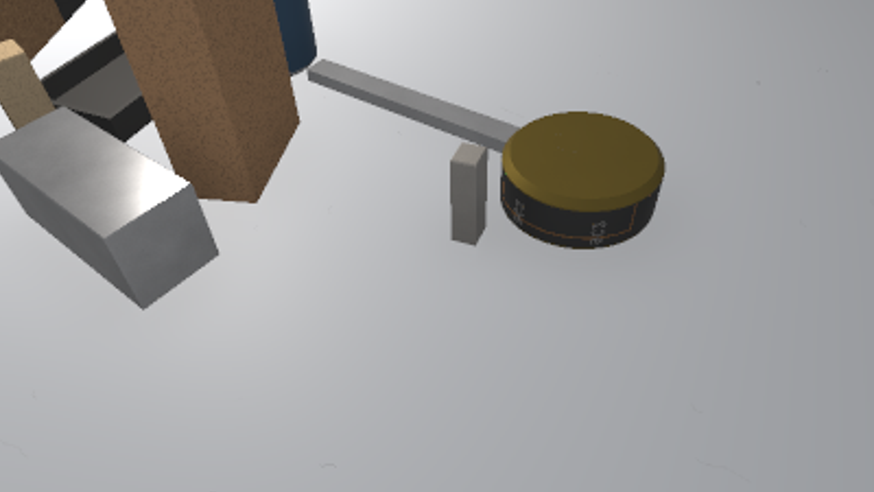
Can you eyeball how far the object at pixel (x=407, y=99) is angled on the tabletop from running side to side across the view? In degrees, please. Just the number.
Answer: 36
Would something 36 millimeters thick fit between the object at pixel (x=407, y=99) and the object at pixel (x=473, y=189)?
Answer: yep
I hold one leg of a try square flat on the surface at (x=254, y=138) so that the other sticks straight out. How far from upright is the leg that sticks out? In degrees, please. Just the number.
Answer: 90
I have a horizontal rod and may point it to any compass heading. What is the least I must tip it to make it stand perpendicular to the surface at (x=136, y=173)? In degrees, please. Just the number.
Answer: 90
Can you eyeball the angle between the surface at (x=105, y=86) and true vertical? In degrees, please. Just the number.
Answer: 90
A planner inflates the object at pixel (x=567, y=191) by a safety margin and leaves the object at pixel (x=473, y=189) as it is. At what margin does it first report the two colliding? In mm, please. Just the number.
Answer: 12
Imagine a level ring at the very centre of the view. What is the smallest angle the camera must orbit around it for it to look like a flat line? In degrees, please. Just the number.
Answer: 44
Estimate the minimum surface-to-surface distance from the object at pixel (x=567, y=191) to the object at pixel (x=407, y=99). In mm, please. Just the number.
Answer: 10
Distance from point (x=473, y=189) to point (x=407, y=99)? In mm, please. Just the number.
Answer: 144
